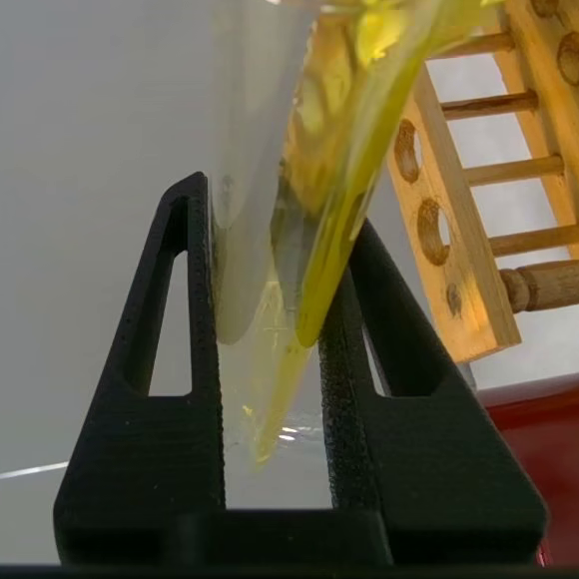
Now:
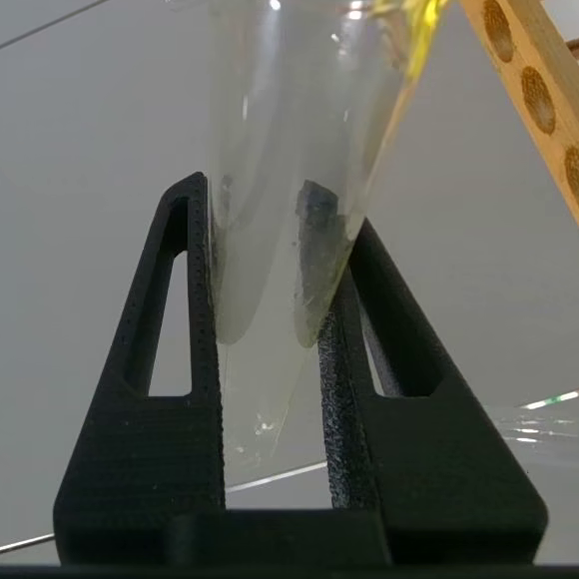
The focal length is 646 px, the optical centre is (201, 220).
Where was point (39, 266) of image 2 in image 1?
out of view
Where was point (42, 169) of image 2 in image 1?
out of view
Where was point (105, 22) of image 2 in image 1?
out of view
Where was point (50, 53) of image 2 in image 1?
out of view
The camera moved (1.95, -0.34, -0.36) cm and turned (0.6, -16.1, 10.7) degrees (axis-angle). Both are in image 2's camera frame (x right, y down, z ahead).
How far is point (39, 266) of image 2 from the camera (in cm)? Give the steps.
In image 1: out of view, so can't triangulate
Depth by eye ≈ 49.8 cm
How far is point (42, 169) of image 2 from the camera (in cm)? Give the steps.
In image 1: out of view, so can't triangulate
Depth by eye ≈ 52.5 cm
